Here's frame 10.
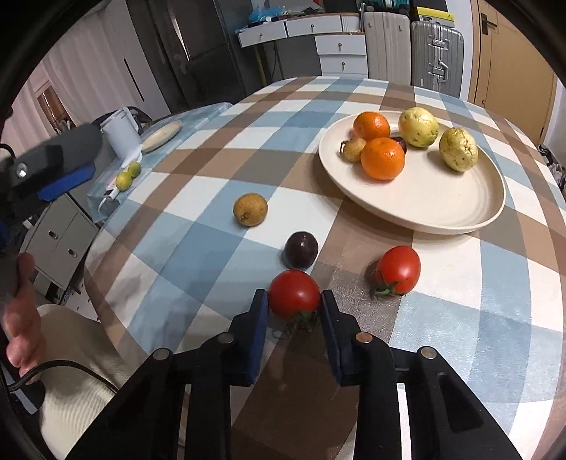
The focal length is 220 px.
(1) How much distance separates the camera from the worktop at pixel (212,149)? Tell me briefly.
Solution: Roughly 29 cm.
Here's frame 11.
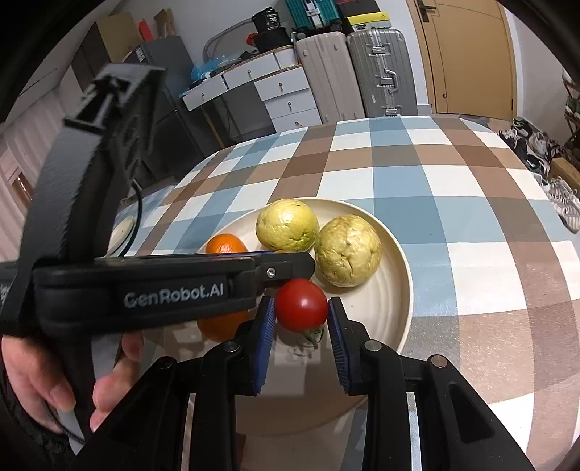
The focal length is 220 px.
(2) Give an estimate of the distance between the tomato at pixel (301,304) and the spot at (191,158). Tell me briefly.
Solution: Just about 214 cm.
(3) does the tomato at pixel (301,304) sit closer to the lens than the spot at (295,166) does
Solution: yes
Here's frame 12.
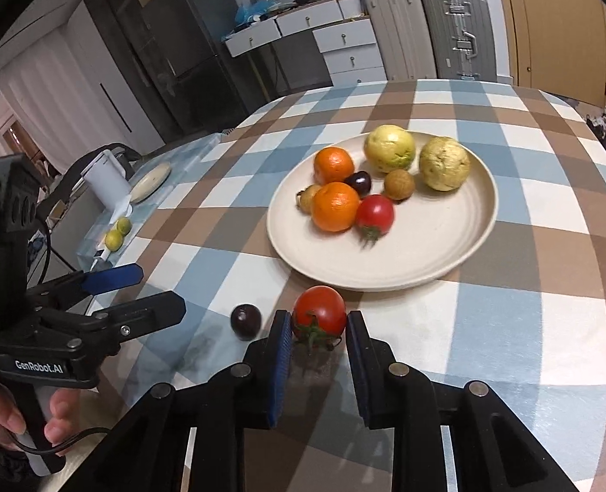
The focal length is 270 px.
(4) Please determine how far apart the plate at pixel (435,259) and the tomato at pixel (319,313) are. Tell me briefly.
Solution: 11 cm
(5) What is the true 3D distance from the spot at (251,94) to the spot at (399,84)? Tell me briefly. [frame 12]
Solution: Around 175 cm, point to point.
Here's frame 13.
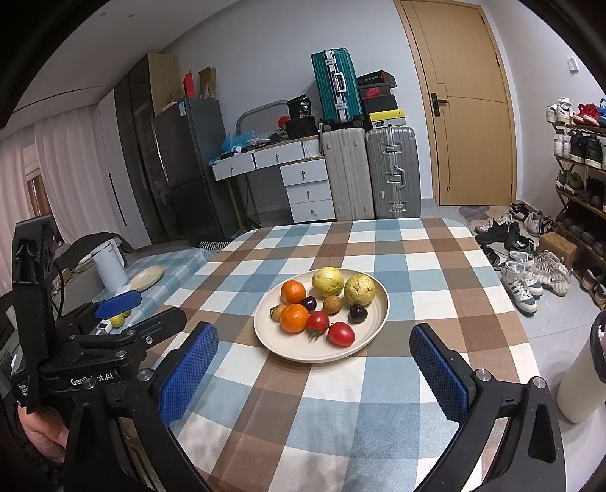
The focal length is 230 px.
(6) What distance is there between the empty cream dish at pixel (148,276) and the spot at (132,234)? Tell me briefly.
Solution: Just about 257 cm.
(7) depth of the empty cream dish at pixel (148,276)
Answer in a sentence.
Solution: The empty cream dish at pixel (148,276) sits about 80 cm away.
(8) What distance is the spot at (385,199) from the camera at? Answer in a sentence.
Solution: The camera is 159 cm from the spot at (385,199).
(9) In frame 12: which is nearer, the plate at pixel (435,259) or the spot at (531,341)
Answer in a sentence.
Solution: The closer one is the spot at (531,341).
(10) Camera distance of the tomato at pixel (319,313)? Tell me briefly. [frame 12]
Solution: Maybe 11 cm.
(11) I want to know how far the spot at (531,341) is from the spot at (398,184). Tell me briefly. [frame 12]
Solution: Straight line: 16 cm.
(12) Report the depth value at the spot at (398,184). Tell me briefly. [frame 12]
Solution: 21 cm from the camera.
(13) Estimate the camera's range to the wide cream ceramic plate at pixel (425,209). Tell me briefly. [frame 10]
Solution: About 16 cm from the camera.
